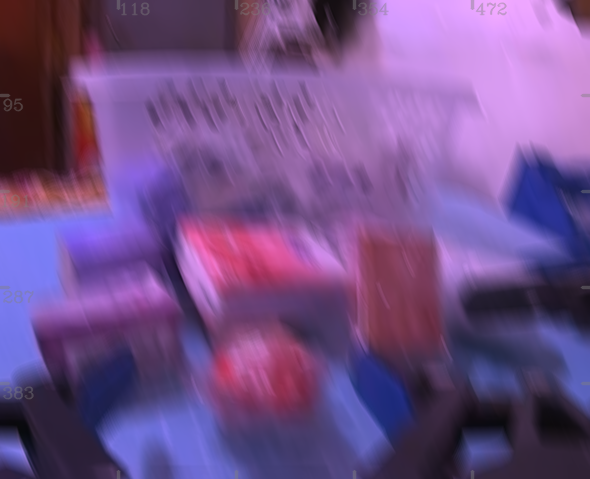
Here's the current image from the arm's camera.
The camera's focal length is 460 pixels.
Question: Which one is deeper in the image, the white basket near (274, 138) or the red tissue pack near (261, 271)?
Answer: Probably the white basket.

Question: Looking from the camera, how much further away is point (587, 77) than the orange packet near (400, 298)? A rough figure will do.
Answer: That's about 47 centimeters.

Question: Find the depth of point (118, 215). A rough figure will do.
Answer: I'd estimate 28 centimeters.

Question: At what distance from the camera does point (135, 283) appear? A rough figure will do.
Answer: 20 centimeters from the camera.

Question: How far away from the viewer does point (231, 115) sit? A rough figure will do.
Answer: I'd estimate 26 centimeters.

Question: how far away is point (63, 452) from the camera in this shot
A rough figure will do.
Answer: About 6 centimeters.

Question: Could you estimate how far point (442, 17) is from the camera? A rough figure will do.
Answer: The depth is 99 centimeters.

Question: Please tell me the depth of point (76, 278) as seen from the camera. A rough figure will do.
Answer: Roughly 21 centimeters from the viewpoint.

